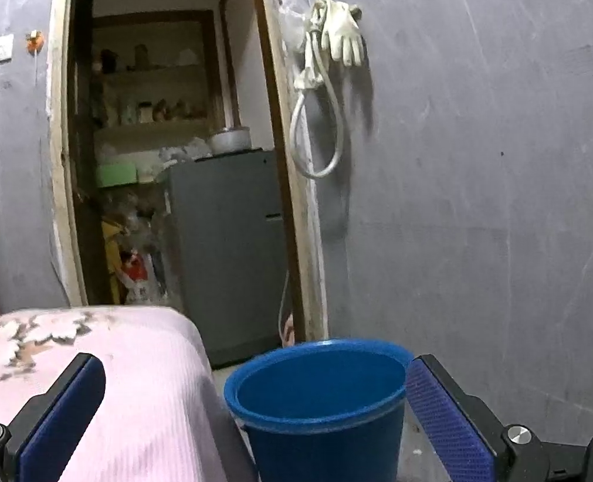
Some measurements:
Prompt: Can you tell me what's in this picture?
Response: A blue bucket stands beside a pink floral-covered surface in a grey-walled room, with an open doorway behind showing cluttered shelves and a grey cabinet-like appliance.

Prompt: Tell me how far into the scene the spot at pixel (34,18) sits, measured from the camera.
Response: 704 mm

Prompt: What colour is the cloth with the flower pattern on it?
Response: Mostly pale pink

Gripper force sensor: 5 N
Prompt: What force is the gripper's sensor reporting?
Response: 5 N

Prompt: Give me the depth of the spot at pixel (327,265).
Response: 1127 mm

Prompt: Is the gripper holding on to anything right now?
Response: No, it looks open and empty

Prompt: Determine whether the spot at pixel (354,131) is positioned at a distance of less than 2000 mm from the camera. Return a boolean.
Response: true

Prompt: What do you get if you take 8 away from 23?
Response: Taking 8 away from 23 leaves 15.

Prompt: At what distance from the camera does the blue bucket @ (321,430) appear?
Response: 342 mm

